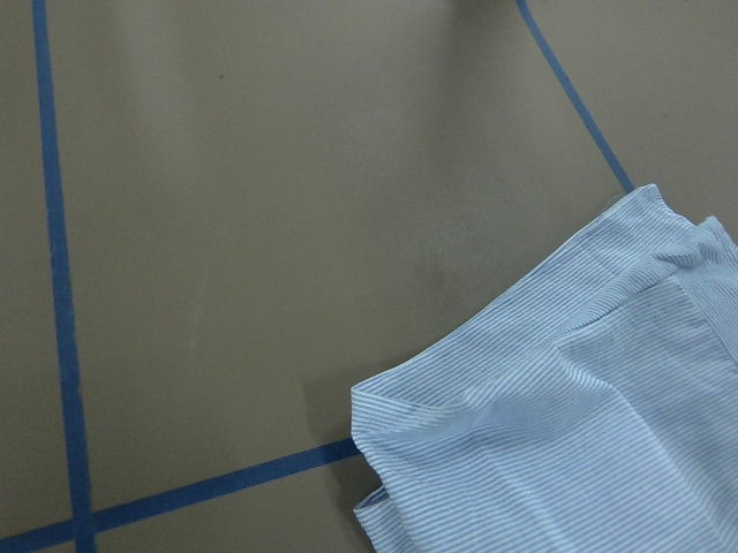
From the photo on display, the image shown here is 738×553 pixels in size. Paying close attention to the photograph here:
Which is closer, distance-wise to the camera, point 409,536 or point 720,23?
point 409,536

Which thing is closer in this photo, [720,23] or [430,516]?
[430,516]

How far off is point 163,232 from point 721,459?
363mm

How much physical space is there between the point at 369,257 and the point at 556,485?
0.565 feet

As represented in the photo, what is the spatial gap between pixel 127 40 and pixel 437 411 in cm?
35.0

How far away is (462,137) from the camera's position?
16.00 inches

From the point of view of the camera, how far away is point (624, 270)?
368 mm

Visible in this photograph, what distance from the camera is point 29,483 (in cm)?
26.4

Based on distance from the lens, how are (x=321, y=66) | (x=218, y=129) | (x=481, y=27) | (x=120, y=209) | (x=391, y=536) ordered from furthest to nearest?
(x=481, y=27) → (x=321, y=66) → (x=218, y=129) → (x=120, y=209) → (x=391, y=536)

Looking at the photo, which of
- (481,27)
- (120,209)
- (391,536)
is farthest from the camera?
(481,27)

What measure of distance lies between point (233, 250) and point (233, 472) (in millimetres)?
133

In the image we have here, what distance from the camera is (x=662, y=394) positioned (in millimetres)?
329

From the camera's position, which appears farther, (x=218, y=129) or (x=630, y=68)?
(x=630, y=68)

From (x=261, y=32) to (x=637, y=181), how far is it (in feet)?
1.035

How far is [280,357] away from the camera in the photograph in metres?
0.310

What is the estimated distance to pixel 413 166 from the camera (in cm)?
38.7

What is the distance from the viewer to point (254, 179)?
363 millimetres

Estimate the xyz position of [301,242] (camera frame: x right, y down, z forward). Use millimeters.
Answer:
(-44, -24, 346)

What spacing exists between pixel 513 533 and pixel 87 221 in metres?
0.305

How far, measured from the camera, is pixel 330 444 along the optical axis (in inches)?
11.53

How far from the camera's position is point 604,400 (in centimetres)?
31.9

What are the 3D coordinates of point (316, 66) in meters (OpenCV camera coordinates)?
(-0.041, -0.166, 0.417)

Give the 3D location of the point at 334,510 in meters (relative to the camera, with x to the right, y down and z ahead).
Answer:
(-0.018, 0.120, 0.278)
